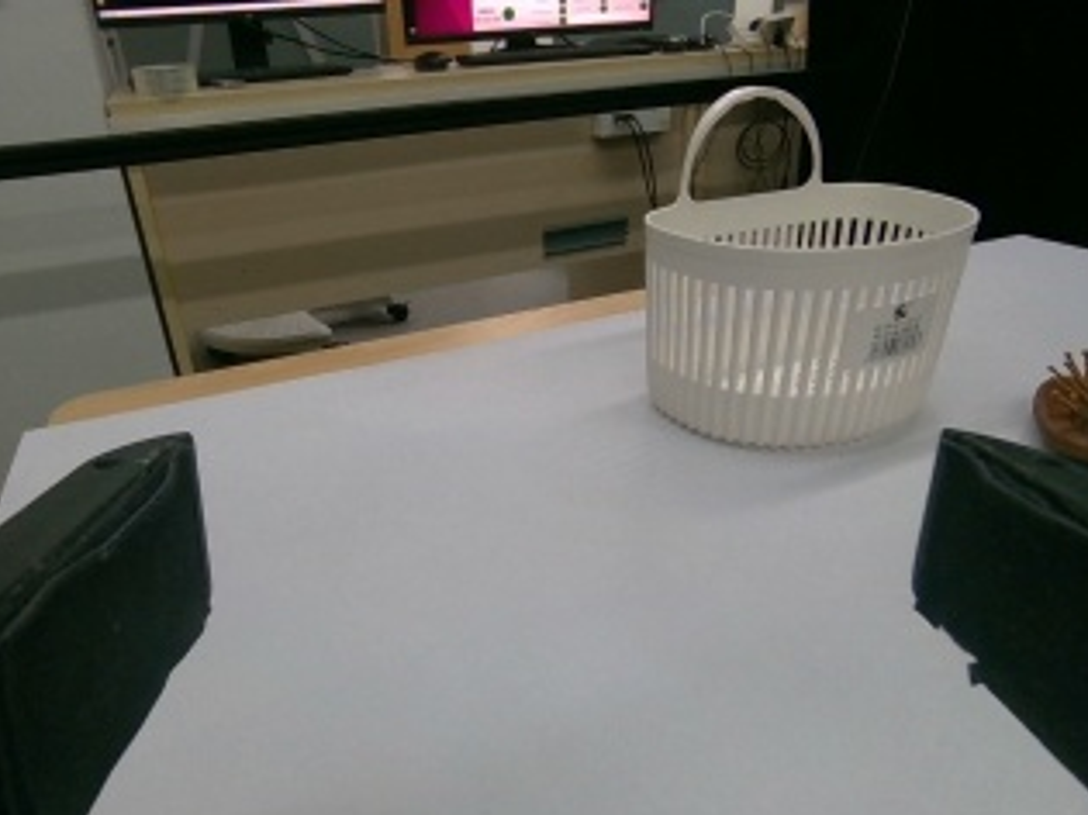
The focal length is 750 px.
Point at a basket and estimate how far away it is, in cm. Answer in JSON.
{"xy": [799, 277], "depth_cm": 31.9}
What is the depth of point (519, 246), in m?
1.636
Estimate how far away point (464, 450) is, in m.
0.385
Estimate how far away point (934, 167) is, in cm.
144.7
